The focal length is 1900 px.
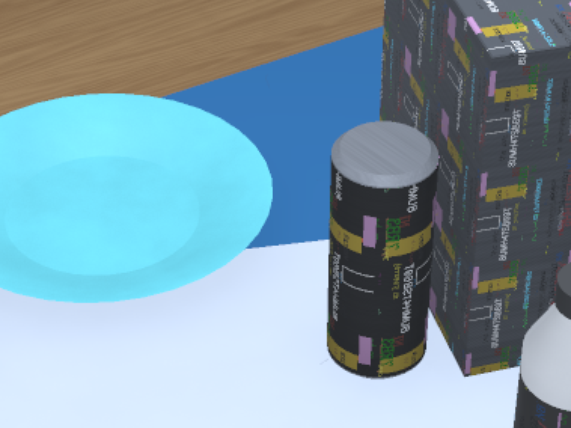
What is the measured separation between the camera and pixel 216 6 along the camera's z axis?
2496mm

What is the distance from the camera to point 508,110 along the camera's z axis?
2.930ft

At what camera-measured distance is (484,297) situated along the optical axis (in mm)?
964

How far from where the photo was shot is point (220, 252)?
105.1cm

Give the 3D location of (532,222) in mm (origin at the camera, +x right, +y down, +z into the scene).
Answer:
(123, 4, 941)

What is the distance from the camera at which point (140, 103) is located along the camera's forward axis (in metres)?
1.16

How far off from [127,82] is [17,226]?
4.202 ft

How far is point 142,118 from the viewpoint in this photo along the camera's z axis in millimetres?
1155

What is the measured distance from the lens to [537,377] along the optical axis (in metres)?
0.86

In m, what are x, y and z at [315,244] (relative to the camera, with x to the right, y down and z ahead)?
(0.017, 0.018, 1.083)

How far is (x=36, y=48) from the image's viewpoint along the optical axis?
2.41 m

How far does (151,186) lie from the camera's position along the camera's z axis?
1.12 m

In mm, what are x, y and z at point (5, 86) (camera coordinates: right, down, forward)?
(-342, -155, 2348)
